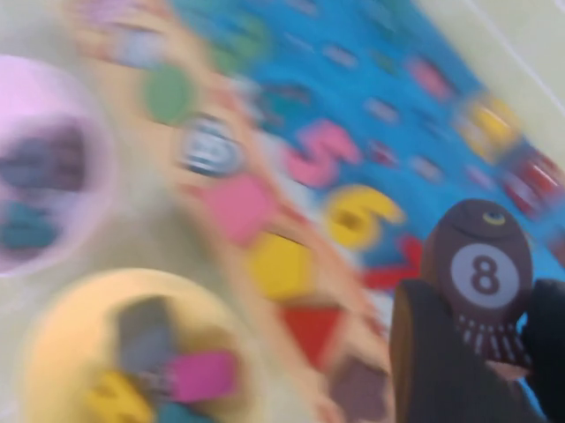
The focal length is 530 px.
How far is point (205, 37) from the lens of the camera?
1.110 ft

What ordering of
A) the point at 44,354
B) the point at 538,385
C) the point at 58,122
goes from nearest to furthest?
the point at 538,385 → the point at 44,354 → the point at 58,122

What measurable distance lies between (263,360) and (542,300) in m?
0.195

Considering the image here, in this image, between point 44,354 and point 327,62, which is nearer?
point 44,354

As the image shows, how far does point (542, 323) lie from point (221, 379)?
0.210m

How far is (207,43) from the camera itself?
0.337 meters

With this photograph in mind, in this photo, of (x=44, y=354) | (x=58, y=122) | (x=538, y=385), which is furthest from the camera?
(x=58, y=122)

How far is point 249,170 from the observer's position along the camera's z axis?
12.49 inches

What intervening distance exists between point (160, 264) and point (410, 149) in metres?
0.161

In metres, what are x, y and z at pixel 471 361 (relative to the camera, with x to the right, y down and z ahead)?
(0.029, 0.021, 0.078)

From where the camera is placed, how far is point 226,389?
0.290 m

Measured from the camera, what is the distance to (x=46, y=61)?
0.355 metres

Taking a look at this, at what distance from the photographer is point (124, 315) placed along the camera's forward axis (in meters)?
0.293

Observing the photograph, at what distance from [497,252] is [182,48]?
265mm

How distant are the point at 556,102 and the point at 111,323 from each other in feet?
0.909

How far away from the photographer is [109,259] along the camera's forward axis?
0.325 m

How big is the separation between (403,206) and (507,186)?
2.23 inches

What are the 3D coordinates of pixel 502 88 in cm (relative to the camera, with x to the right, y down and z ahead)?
(13.1, -7.5, 31.0)

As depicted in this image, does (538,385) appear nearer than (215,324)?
Yes

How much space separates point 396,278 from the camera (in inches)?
11.53

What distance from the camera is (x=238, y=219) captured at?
31.2 cm

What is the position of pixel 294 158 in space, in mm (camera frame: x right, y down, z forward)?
(11, -35, 314)

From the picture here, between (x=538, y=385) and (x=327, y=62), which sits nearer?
(x=538, y=385)
